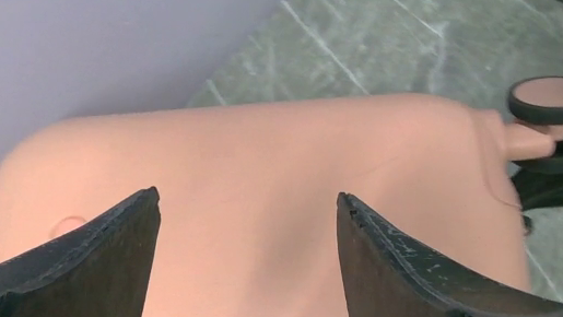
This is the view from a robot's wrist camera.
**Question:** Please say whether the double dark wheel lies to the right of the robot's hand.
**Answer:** yep

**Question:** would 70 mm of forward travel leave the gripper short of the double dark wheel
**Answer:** yep

